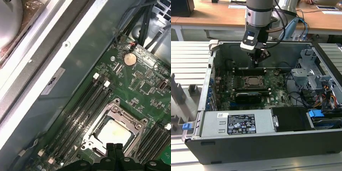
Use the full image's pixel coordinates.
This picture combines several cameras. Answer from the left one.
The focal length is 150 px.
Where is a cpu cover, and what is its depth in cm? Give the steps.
Position in the image: (132, 126)
Edge pixels: (95, 120), (136, 150)
Apparent span = √((136 - 95)² + (150 - 120)²) = 51 px
Actual span ≈ 8.4 cm
Depth = focal length × actual span / apparent span = 150 × 8.4 / 51 = 24.7 cm
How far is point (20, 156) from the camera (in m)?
0.203
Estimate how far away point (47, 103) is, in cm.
16.3
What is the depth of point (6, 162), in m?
0.170
